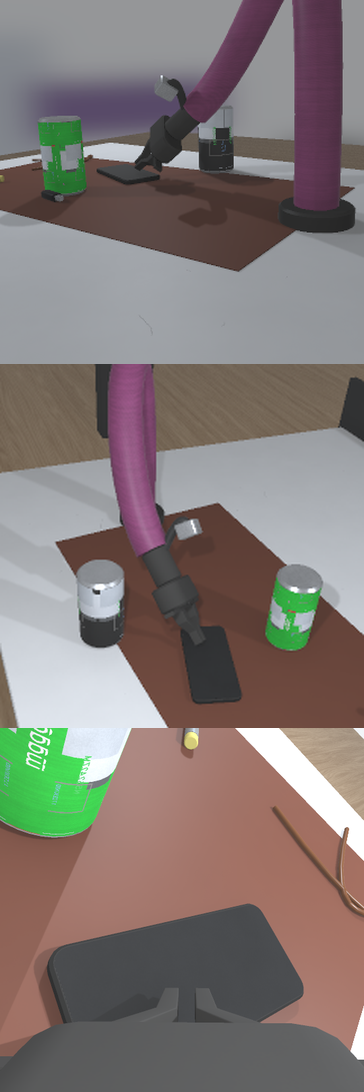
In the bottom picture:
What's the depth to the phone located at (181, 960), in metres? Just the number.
0.174
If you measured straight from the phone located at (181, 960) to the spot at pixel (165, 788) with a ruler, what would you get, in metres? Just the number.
0.150
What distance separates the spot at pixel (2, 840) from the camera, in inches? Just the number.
6.7
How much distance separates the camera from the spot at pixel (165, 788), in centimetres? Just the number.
26.0
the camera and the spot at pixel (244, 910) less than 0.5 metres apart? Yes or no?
yes
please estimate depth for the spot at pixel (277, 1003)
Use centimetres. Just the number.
19.1
